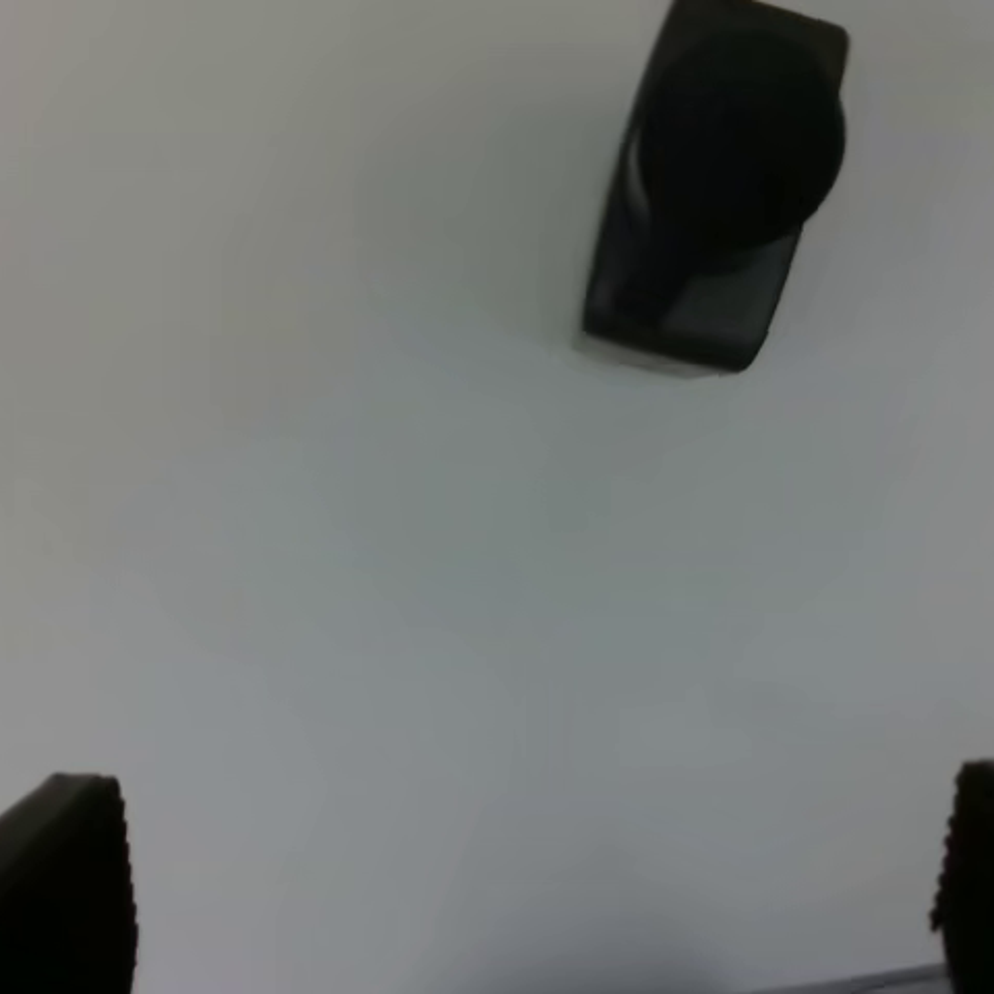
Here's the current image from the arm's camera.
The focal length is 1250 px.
Query: which way to nudge the arm for the pump bottle at x=715, y=187, left or right
Result: From what I can see, right.
Query: As viewed from the wrist camera, by how much is the pump bottle at x=715, y=187 above or below the gripper's line?
Result: Around 4.4 cm up, I think.
Query: Tool tip moves 21 cm along its heading. Still short of the pump bottle at x=715, y=187 afterwards? Reply YES or NO.
Result: NO
